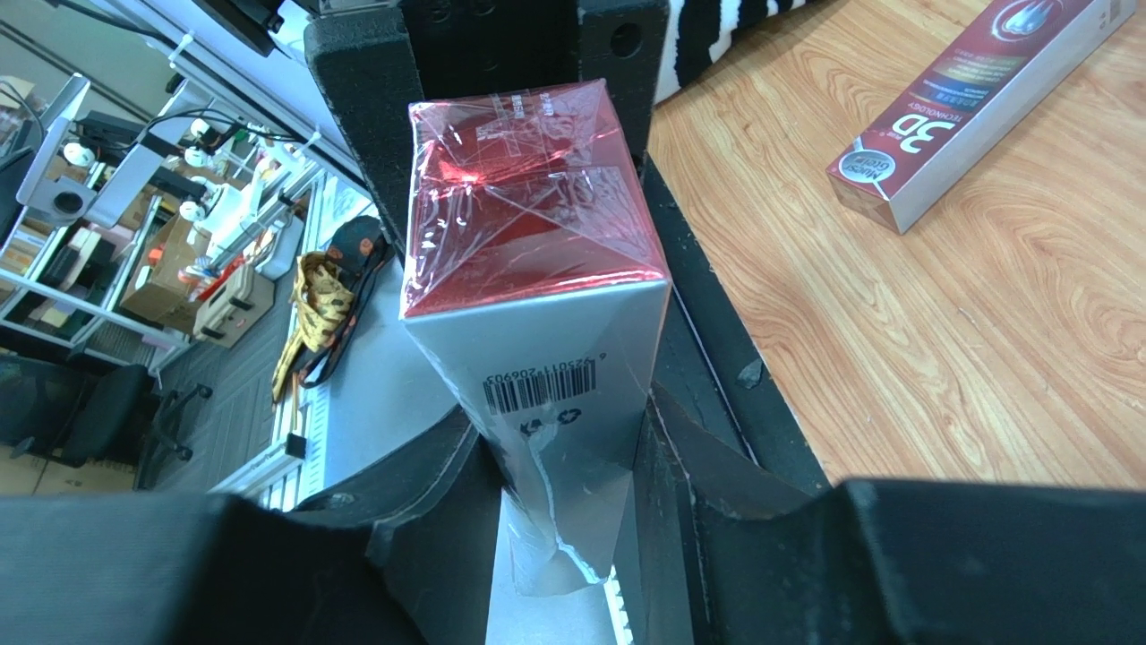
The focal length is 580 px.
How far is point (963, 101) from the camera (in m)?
0.364
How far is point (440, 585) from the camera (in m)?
0.072
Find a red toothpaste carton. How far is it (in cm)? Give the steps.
Position in the image: (1028, 38)
Opposite edges: (942, 53), (1012, 126)
Size in pixels = sqrt((1012 - 942)**2 + (126 - 53)**2) = 101 px
Real size ~ 6.7 cm
Depth = focal length * real size / size in pixels = 580 * 6.7 / 101 = 38.5 cm
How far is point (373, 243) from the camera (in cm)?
79.3
